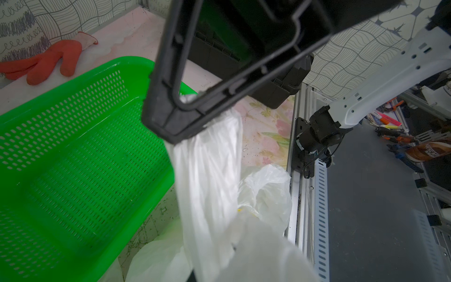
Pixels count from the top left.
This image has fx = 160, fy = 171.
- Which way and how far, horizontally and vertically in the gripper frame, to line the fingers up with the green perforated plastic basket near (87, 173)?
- It's 10.7 in left and 4.6 in down in the gripper's frame.
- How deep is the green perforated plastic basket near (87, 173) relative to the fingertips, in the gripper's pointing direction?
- 7.5 in forward.
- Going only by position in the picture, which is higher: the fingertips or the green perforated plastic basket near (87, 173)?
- In the picture, the green perforated plastic basket near (87, 173) appears higher than the fingertips.
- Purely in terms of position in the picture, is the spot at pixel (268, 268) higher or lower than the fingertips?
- The spot at pixel (268, 268) is lower in the picture.
